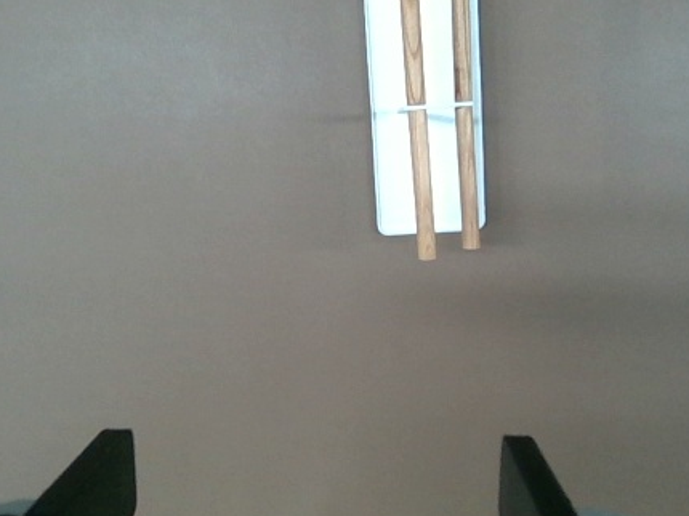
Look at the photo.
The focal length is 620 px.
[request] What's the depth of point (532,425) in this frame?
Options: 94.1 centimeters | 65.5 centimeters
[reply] 65.5 centimeters
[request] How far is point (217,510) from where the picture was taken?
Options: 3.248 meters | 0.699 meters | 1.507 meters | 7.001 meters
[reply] 0.699 meters
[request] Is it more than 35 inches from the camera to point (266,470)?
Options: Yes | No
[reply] No
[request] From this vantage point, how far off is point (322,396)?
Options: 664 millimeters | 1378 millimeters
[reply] 664 millimeters
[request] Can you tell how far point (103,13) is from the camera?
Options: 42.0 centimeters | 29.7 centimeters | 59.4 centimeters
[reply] 59.4 centimeters
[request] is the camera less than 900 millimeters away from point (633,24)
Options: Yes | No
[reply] Yes
